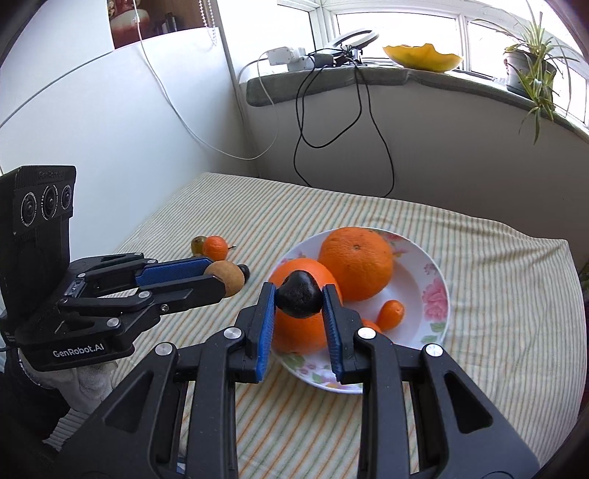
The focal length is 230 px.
Judging from the image, how far is the surface at (411, 180) from the surface at (392, 175)? (in centimeters)
approximately 4.7 centimeters
What's the front-to-back distance from the surface at (425, 301) to the surface at (335, 212), relative to the camera? (in centimeters)
approximately 14.9 centimeters
Depth-wise, which is further back, the surface at (265, 295) or the surface at (317, 202)?
the surface at (317, 202)
Estimate the distance between the camera and the surface at (460, 163). (in centimeters)
approximately 37.6 centimeters
